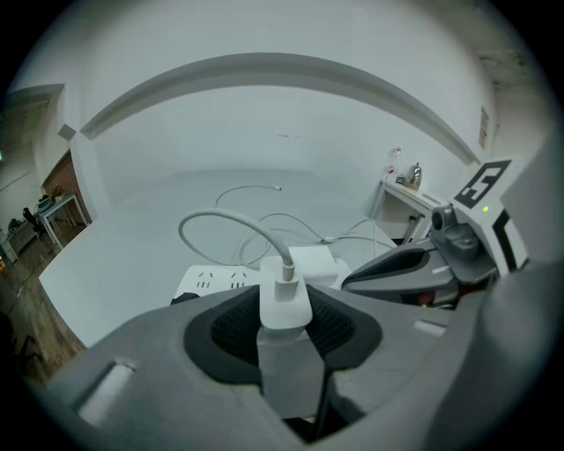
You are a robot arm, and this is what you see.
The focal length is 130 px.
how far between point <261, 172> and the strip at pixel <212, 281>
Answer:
Around 77.9 centimeters, point to point.
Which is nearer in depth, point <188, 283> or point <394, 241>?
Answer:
point <188, 283>
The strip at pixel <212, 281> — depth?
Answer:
It's about 12.8 centimeters away.
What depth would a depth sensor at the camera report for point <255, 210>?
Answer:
Looks like 35.8 centimeters.
